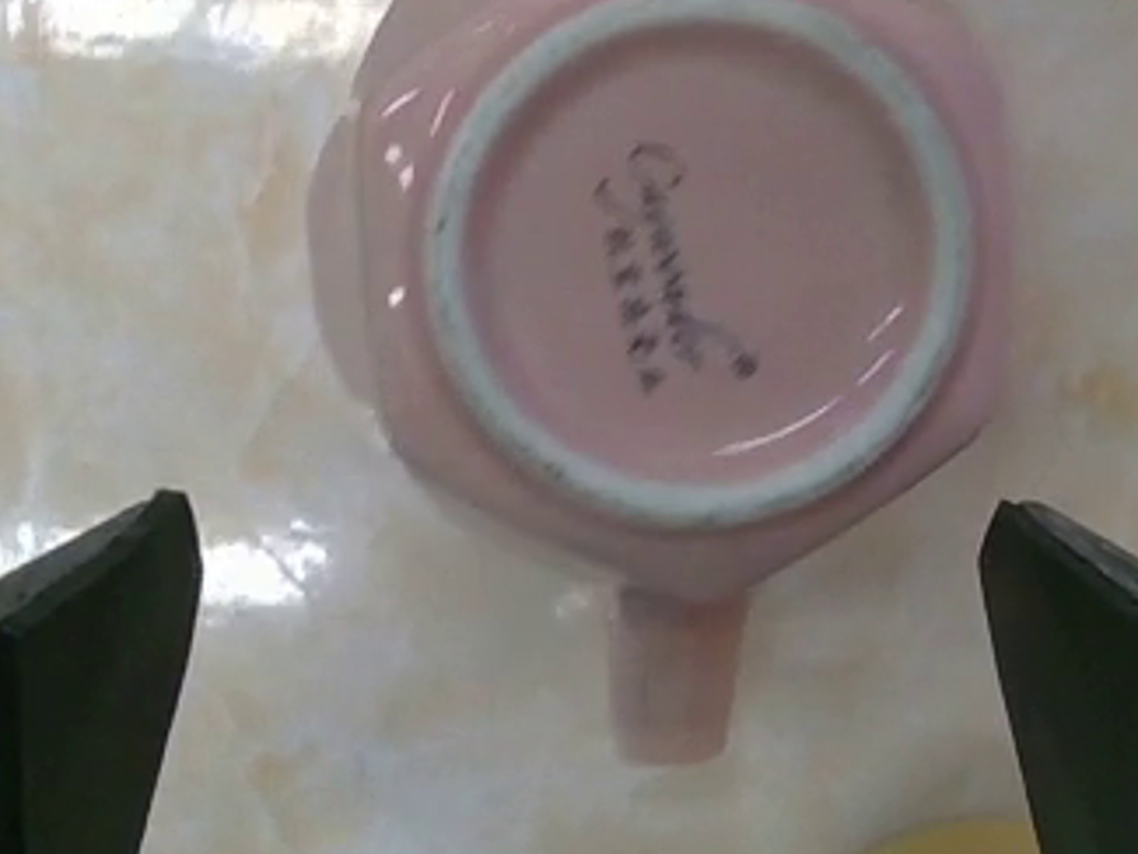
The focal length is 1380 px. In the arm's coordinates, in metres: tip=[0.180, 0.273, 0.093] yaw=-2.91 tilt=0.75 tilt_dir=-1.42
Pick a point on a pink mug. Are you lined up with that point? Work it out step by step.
Pink mug: pixel (663, 215)
Going straight down, the gripper lands at: (591, 537)
Offset right in the picture ~ 0.004 m
Offset up in the picture ~ 0.035 m
Picture right, in the arm's axes = (cos(yaw), sin(yaw)) = (cos(-2.91), sin(-2.91)) = (-0.973, -0.230)
Picture up, in the arm's axes = (-sin(yaw), cos(yaw)) = (0.230, -0.973)
Move = offset right * picture right + offset up * picture up = 0.004 * (-0.973, -0.230) + 0.035 * (0.230, -0.973) = (0.004, -0.035) m
Target = tip + move = (0.180, 0.273) + (0.004, -0.035) = (0.184, 0.238) m
Length of the move = sqrt(0.004**2 + (-0.035)**2) = 0.035 m
Lined up (within 0.02 m)? 0.035 >= 0.02, so no
